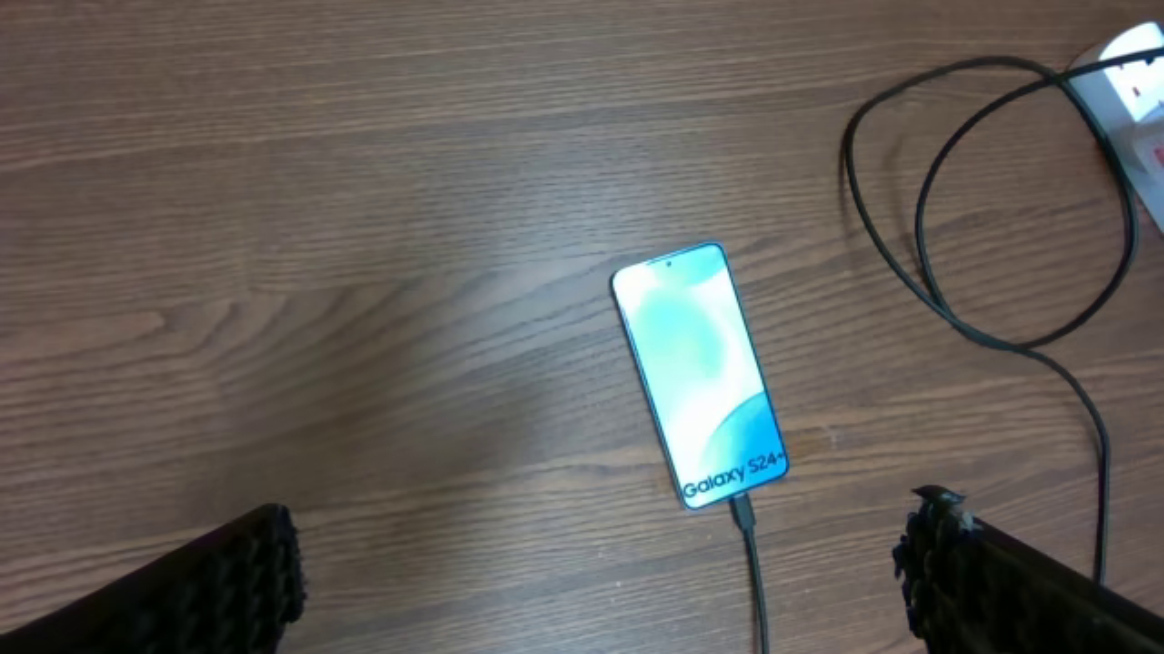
### I'd like the distance from the camera to the phone.
a: 76.6cm
b: 36.9cm
c: 158.9cm
b: 36.9cm

### What's the overall length of the phone?
a: 15.6cm
b: 31.5cm
a: 15.6cm

### What gripper opening do I need for the phone?
a: 7.4cm
b: 4.2cm
a: 7.4cm

